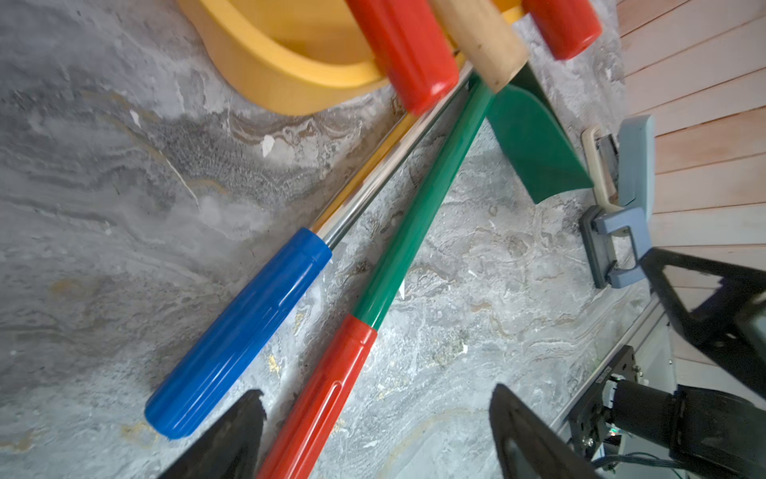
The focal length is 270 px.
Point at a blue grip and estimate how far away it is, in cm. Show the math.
Location: (211, 366)
Endpoints: (218, 317), (258, 351)
Size in the image = sqrt((258 - 218)^2 + (351 - 317)^2) = 52 px
Actual size: about 2.6 cm
Depth = focal length * actual size / size in the image = 270 * 2.6 / 52 = 13.5 cm
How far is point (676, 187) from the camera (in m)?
0.503
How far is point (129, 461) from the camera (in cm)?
12.9
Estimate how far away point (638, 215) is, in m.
0.340
